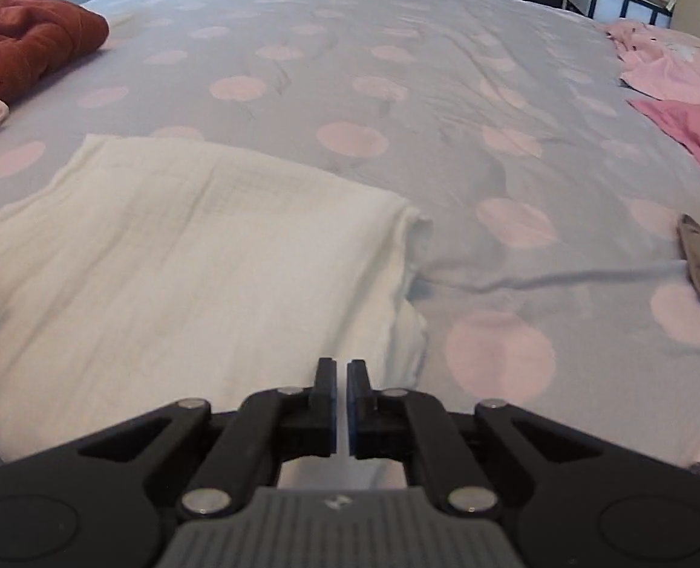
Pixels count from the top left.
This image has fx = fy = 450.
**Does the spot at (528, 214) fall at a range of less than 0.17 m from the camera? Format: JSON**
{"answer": false}

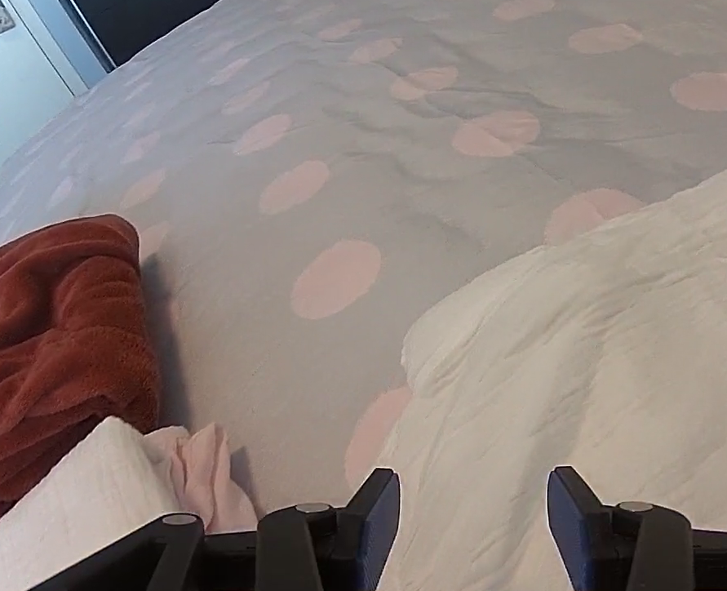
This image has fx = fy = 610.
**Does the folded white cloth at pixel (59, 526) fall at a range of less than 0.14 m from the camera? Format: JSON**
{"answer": false}

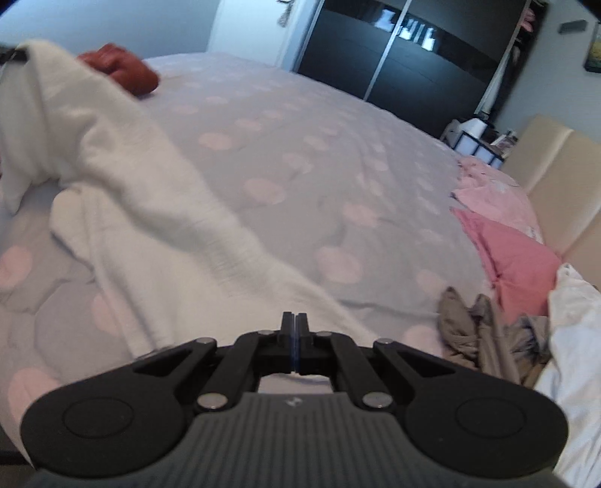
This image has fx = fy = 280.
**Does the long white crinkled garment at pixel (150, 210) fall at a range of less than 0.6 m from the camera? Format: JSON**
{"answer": true}

